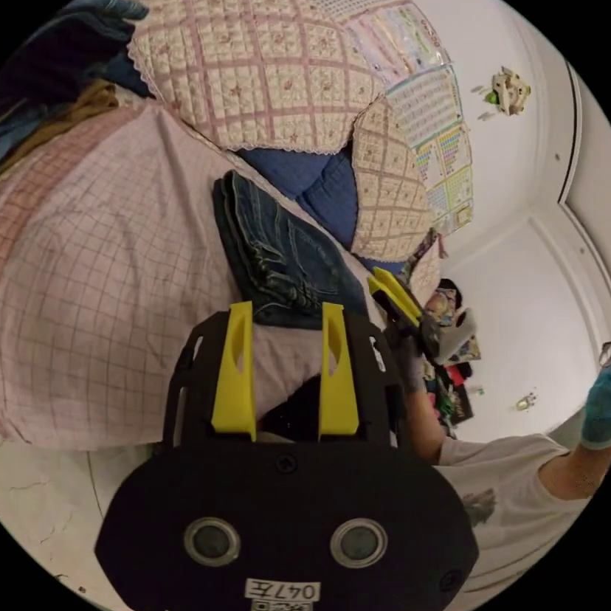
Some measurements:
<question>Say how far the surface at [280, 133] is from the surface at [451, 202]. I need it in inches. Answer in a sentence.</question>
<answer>The surface at [280, 133] and the surface at [451, 202] are 139.4 inches apart.</answer>
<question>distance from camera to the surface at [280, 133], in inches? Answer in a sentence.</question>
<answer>The camera sees the surface at [280, 133] at a depth of 36.3 inches.</answer>
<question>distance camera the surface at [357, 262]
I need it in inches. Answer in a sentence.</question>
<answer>Along the camera's viewing axis, the surface at [357, 262] is 85.5 inches out.</answer>
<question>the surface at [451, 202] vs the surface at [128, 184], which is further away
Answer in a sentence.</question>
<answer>Measured from the camera, the farther of the surface at [451, 202] and the surface at [128, 184] is the surface at [451, 202].</answer>
